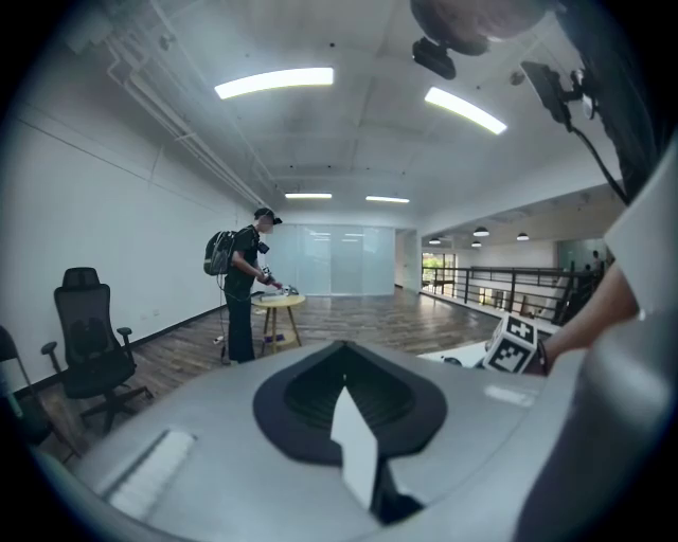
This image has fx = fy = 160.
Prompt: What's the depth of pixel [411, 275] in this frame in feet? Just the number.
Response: 16.3

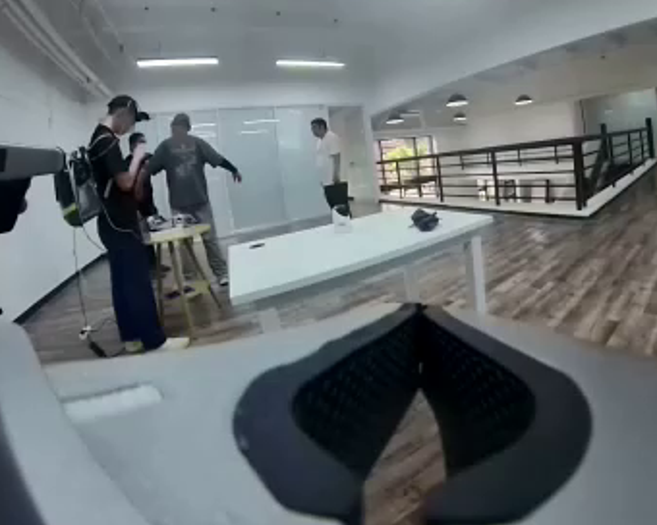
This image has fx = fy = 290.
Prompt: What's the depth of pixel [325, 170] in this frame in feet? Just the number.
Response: 11.8

